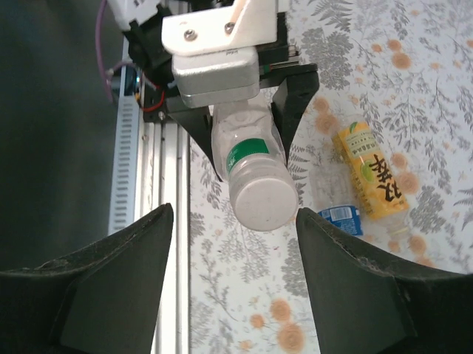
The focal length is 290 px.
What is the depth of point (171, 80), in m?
0.54
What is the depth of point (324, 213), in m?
0.44
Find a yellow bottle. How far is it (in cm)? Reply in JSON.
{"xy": [369, 179], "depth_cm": 44.9}
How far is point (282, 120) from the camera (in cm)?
23.4
